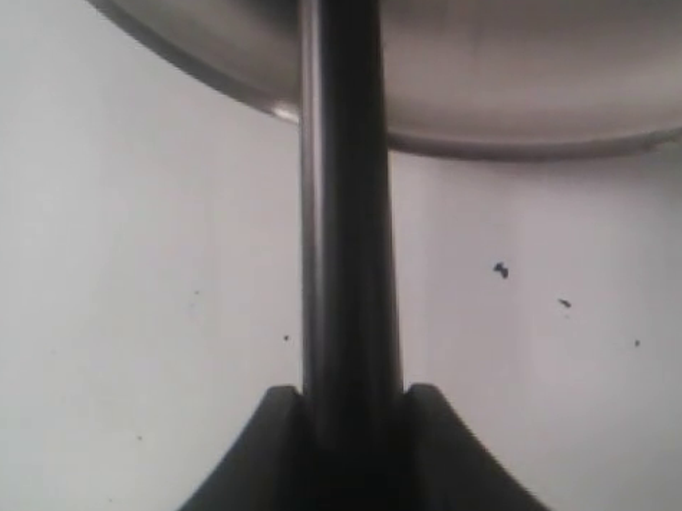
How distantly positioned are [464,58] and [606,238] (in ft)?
0.155

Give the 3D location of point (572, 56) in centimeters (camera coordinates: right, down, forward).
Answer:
(4.5, -3.9, 14.0)

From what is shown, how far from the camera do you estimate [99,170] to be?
0.542ft

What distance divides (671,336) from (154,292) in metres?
0.112

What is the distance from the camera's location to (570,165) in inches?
5.83

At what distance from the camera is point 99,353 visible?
6.56 inches

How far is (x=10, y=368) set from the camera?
0.560 ft

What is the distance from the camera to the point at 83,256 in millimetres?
167

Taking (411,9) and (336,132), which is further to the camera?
(411,9)

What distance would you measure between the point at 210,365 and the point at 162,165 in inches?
1.85

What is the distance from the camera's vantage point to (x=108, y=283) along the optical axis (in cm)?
16.6

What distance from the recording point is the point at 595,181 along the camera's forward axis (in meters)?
0.147

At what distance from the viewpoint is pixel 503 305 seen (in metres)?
0.151

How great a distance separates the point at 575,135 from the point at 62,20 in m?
0.117

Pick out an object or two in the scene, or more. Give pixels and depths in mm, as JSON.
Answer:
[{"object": "knife", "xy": [345, 162], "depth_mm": 109}]

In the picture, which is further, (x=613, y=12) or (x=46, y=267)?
(x=46, y=267)

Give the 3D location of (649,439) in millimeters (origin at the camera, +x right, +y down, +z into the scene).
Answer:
(64, 38, 147)

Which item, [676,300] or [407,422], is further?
[676,300]
